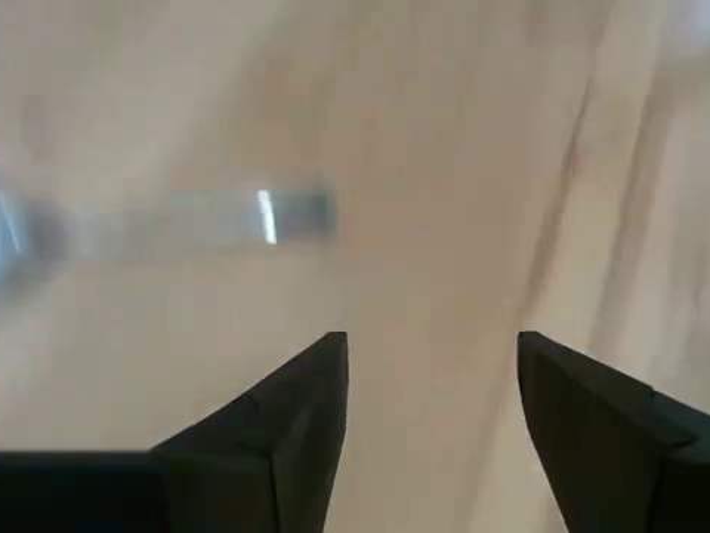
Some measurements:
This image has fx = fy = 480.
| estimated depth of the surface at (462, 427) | 9.2 in |
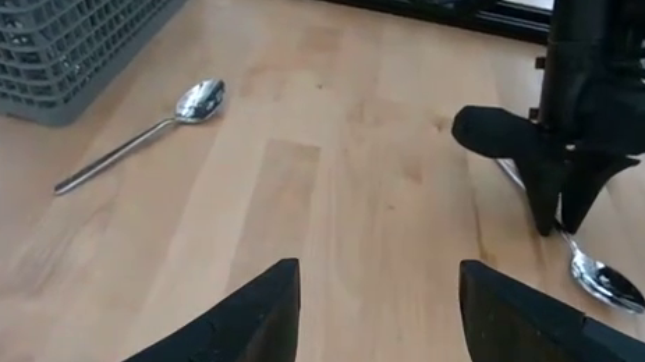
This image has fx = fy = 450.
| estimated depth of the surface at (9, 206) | 13.3 in |
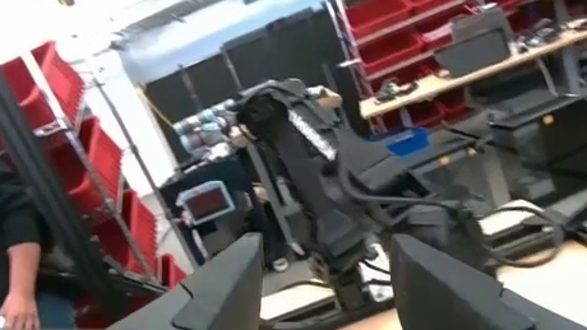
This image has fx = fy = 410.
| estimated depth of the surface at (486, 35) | 111.9 in |
